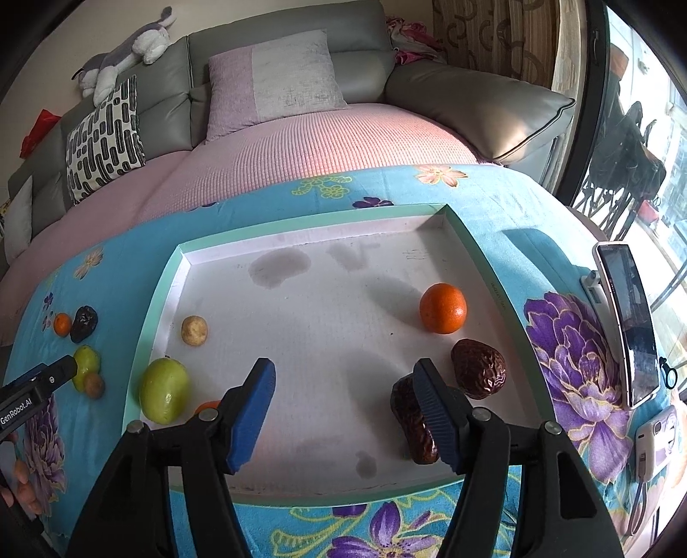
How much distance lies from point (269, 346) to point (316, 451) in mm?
85

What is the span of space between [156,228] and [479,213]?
449mm

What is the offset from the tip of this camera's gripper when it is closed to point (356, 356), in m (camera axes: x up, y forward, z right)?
(-0.007, 0.053, 0.009)

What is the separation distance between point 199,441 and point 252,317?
15.5 centimetres

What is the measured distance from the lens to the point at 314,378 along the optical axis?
174 mm

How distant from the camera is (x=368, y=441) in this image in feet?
0.477

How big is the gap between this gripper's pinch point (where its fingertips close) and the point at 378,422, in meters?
0.054

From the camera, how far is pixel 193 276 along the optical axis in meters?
0.248

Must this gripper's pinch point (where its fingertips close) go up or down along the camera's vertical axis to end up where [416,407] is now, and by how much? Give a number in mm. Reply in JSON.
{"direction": "down", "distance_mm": 25}

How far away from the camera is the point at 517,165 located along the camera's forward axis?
16.00 inches

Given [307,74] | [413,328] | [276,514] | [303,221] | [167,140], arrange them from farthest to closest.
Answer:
[167,140] → [307,74] → [303,221] → [413,328] → [276,514]

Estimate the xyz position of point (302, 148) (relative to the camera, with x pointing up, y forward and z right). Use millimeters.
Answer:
(263, 416, -70)

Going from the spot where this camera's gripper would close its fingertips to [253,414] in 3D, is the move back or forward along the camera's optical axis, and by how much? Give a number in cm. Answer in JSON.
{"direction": "back", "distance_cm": 4.7}

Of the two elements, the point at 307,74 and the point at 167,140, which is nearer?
the point at 307,74

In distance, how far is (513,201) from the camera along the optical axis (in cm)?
28.8

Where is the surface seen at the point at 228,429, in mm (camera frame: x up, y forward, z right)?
(-41, 67, -34)

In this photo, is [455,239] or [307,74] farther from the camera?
[307,74]

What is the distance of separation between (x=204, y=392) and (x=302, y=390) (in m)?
0.078

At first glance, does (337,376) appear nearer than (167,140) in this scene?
Yes

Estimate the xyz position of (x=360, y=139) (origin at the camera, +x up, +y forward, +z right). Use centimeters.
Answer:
(28.5, 42.1, 3.4)

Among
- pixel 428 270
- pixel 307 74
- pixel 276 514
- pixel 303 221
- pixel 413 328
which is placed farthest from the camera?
pixel 307 74

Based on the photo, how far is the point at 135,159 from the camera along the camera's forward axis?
57.3 centimetres

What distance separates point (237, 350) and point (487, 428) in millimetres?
179

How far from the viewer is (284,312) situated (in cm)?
21.1

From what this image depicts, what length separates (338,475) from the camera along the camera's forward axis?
0.134 meters

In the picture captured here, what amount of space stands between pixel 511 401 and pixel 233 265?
273 millimetres

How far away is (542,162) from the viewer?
41.3 cm
